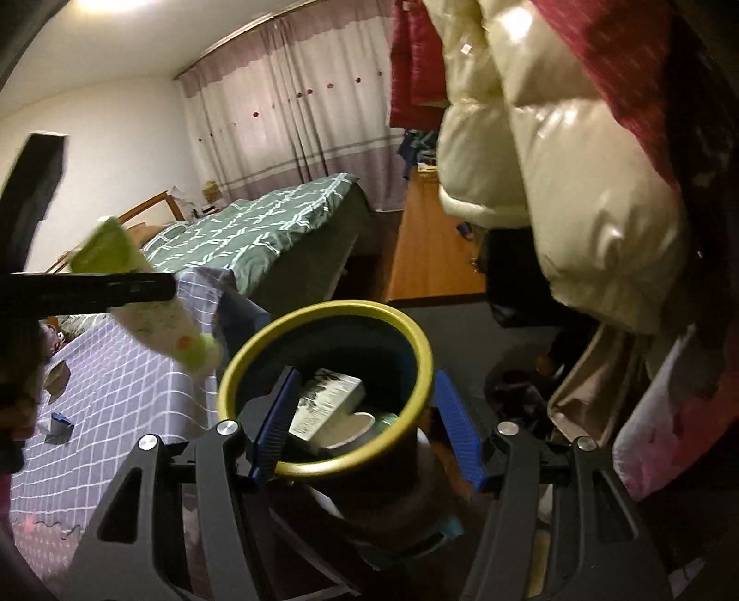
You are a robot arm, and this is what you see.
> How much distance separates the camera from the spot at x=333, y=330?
Roughly 38.2 centimeters
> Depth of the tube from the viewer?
Roughly 15.4 centimeters
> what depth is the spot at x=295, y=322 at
Roughly 37.2 centimeters
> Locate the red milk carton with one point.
Not in the image
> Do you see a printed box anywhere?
Yes
